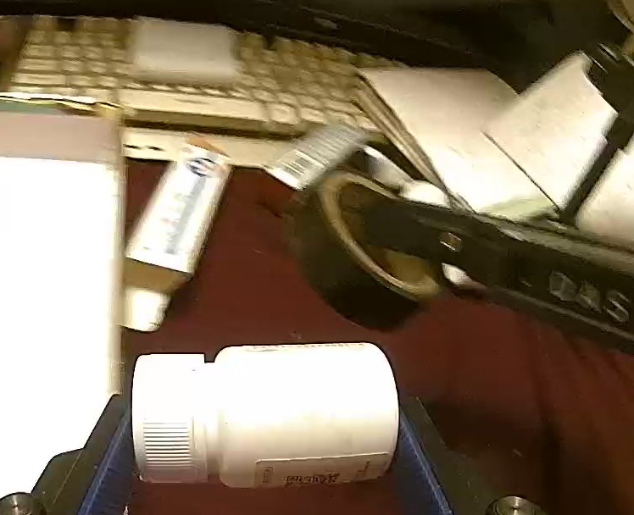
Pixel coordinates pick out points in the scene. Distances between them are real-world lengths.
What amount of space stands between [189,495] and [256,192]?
8.01 inches

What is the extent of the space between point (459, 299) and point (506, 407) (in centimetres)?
7.7

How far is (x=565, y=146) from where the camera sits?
1.351ft

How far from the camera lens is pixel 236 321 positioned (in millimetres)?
249

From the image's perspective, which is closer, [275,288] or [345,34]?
[275,288]

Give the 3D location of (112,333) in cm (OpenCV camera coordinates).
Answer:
(-7.7, 2.8, 18.5)

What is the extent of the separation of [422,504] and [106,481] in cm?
6.0

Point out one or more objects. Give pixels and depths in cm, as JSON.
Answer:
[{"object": "gold-rimmed white tray", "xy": [32, 155], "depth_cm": 28.8}, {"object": "white pill bottle", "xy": [265, 413], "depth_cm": 10.3}]

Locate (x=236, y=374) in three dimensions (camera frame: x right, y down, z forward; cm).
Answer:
(-1.7, 2.5, 10.8)

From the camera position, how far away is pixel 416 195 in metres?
0.34

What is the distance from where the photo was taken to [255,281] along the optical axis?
0.27m

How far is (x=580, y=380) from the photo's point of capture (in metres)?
0.29

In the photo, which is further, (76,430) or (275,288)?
(275,288)

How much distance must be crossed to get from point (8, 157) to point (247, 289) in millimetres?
176

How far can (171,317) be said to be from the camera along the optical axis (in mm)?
239

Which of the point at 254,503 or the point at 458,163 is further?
the point at 458,163

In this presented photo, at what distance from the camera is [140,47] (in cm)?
34.3

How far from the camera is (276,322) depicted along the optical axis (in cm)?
25.7
